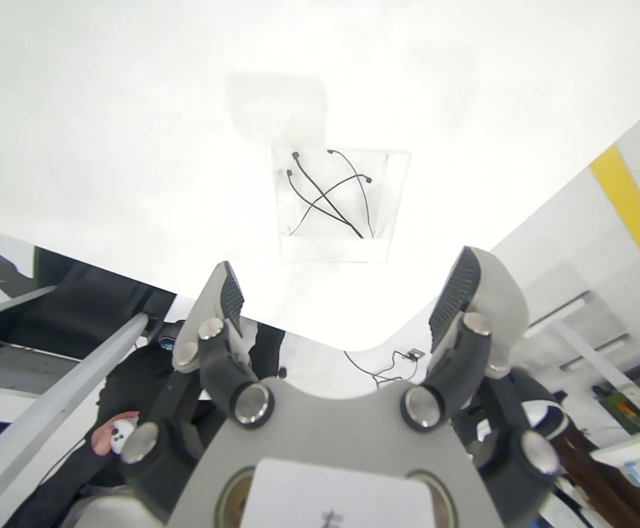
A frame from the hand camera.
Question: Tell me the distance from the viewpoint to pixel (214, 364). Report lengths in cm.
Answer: 7.0

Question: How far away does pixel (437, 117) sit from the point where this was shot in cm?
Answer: 17.8

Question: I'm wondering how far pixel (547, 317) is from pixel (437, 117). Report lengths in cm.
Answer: 175.6

